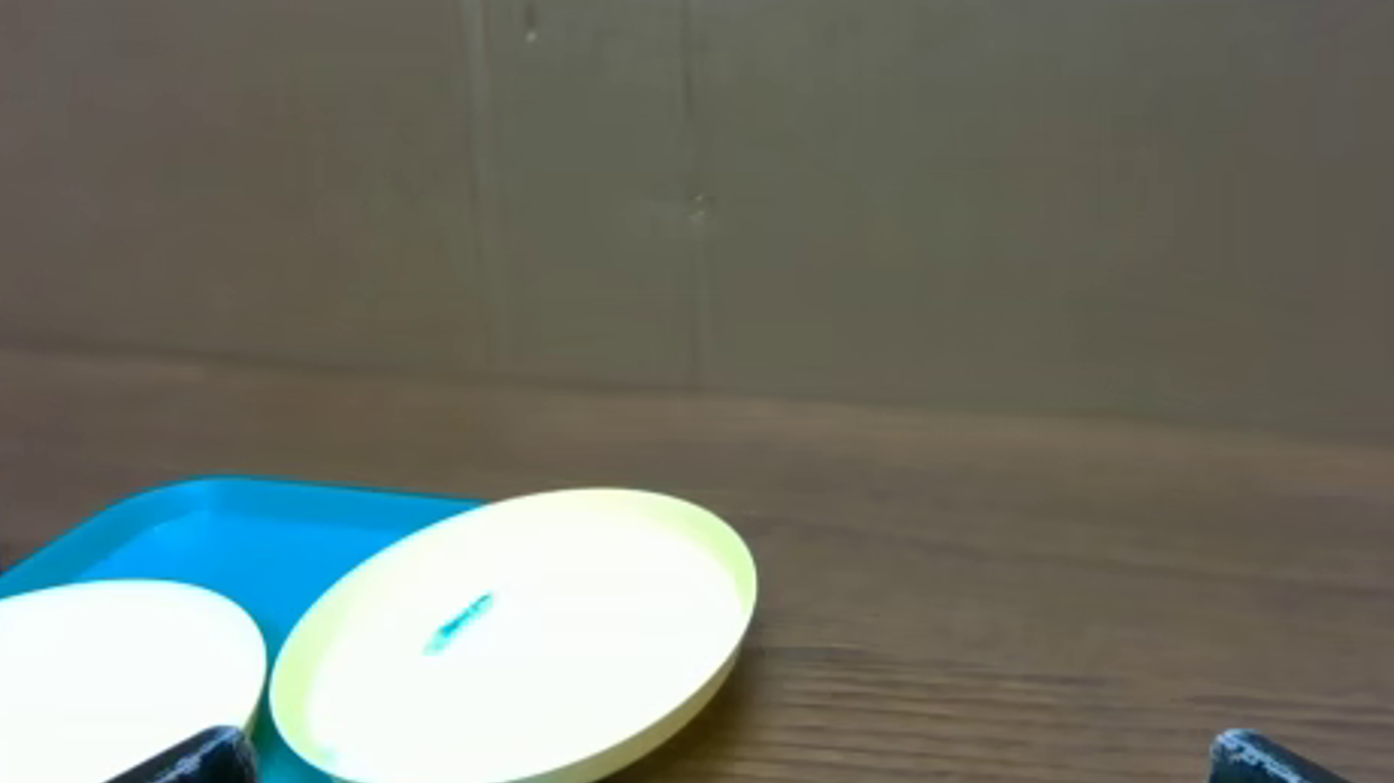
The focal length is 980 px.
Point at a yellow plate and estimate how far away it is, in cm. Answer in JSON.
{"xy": [515, 651], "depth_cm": 39.6}
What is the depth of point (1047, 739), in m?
0.356
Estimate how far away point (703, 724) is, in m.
0.368
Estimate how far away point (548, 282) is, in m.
0.656
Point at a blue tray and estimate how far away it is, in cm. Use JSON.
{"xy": [255, 536], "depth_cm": 49.4}
